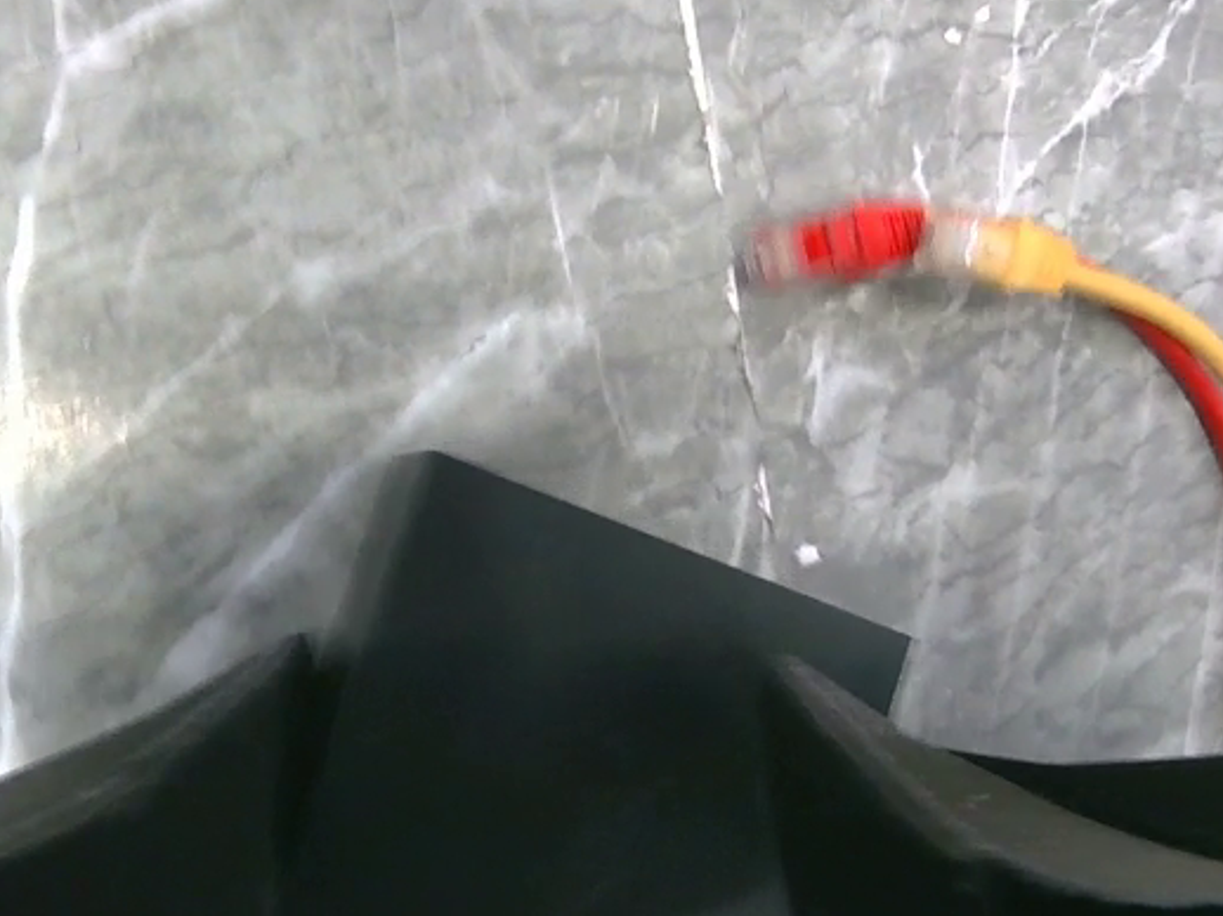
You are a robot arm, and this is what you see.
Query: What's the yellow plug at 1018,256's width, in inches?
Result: 0.6 inches
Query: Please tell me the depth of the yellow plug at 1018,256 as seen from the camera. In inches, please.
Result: 8.2 inches
